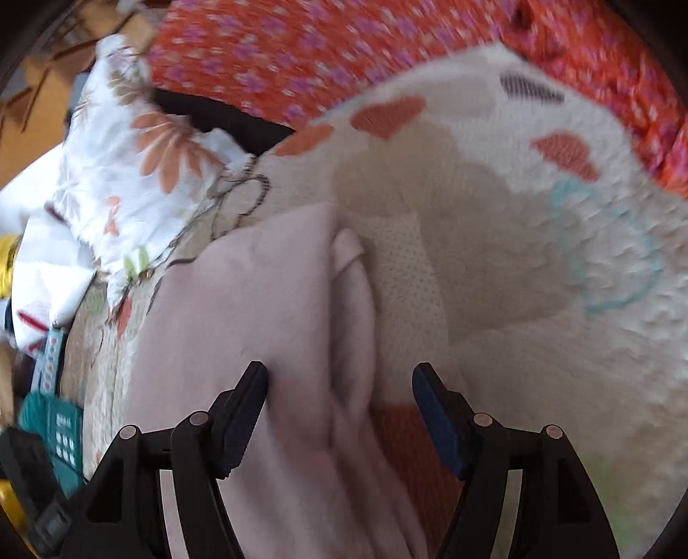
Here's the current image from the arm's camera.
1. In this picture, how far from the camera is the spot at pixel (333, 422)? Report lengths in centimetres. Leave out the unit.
10.7
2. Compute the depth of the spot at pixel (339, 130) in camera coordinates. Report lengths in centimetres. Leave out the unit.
25.9
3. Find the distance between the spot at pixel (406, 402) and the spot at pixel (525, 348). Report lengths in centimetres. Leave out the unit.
7.0
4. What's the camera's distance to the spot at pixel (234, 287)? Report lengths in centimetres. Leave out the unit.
17.0
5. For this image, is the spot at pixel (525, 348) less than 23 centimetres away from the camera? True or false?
true
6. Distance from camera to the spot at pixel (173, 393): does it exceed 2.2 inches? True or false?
true
